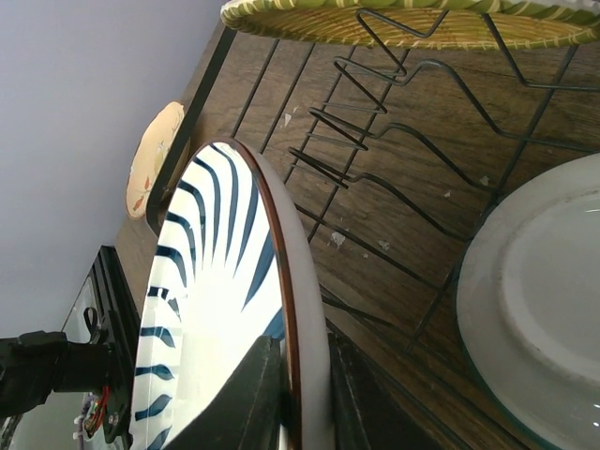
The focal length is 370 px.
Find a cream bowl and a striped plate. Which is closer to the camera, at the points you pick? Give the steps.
Cream bowl: at (534, 300), depth ~ 10.8 cm
Striped plate: at (217, 328), depth ~ 17.6 cm
Comparison: 10.8 < 17.6
Closer: cream bowl
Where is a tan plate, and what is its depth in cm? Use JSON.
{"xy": [155, 155], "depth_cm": 62.6}
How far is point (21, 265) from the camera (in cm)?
68.5
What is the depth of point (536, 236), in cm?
11.3
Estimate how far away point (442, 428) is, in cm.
19.0
